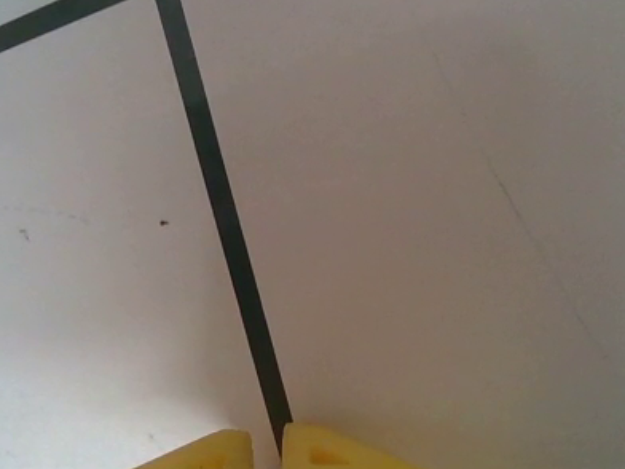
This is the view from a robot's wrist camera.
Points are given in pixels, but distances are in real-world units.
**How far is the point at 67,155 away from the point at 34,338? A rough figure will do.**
Approx. 0.04 m

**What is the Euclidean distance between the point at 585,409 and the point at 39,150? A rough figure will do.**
Approx. 0.09 m

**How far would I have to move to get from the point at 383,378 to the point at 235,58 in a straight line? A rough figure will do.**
Approx. 0.05 m

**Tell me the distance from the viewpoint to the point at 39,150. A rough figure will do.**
Approx. 0.10 m

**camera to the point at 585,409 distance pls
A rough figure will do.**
Approx. 0.08 m

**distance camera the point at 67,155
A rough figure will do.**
Approx. 0.10 m

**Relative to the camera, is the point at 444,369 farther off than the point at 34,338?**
No

